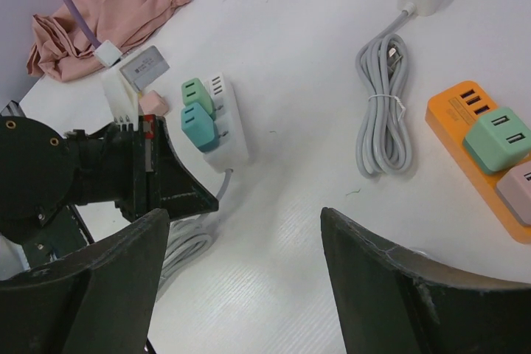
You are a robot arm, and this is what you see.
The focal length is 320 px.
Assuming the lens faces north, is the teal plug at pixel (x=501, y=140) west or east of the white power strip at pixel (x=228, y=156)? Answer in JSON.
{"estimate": "east"}
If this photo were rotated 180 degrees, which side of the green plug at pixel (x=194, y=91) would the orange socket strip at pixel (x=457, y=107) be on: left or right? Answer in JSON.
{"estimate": "left"}
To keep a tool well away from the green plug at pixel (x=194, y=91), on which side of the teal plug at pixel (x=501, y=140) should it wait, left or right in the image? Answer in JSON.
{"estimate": "right"}
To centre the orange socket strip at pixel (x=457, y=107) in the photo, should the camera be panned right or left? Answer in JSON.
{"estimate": "right"}
